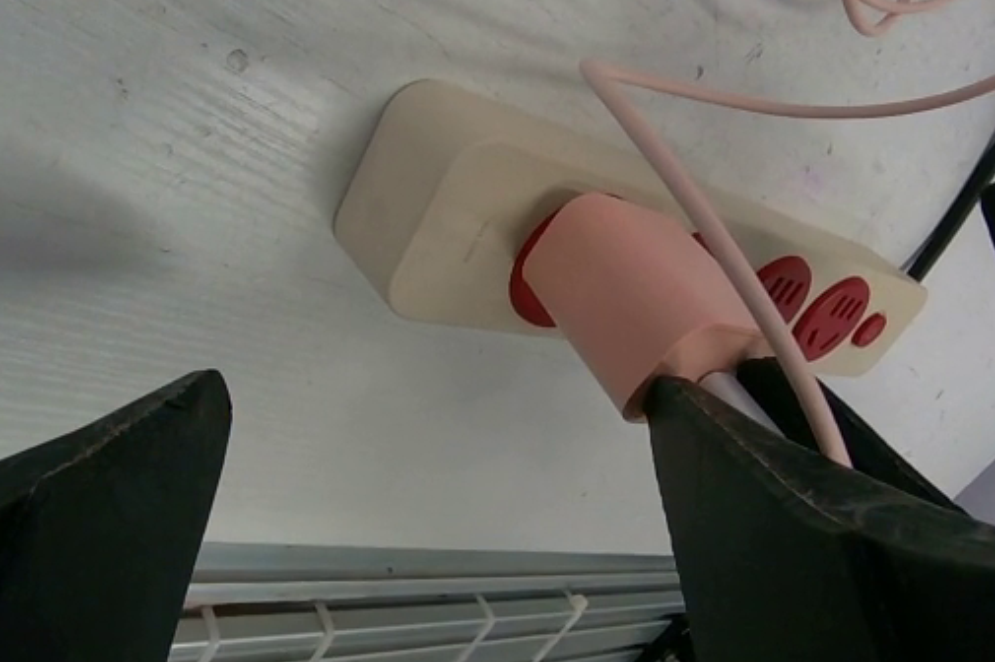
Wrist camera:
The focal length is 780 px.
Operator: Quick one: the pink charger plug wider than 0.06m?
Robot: no
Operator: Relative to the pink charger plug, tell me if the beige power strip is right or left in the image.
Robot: left
